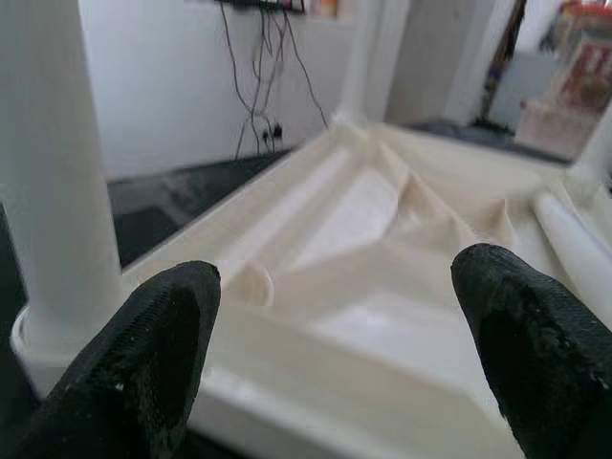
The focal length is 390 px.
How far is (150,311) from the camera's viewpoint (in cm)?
7.1

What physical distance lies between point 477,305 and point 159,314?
6.7cm

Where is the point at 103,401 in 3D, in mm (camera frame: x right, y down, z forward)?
(-30, 26, 57)

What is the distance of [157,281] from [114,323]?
0.046ft

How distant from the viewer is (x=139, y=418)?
6.2cm

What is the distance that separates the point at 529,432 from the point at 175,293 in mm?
71

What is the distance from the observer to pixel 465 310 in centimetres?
10.0

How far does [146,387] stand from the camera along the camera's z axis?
6.3 cm

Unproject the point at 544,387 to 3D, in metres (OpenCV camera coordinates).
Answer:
(0.040, 0.028, 0.065)

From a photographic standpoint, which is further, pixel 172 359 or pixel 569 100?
pixel 569 100

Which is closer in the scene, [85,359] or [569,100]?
[85,359]

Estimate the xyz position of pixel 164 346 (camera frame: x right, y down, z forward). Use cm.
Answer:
(-2.5, 2.2, 6.9)

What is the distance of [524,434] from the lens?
72 millimetres

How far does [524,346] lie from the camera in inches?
2.72

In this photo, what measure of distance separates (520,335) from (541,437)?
1.7 centimetres

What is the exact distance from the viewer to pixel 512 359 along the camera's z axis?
73 mm

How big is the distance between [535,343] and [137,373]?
0.066 metres

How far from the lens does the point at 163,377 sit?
6.9cm

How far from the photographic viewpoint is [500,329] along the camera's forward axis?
76 mm

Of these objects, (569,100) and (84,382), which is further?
(569,100)
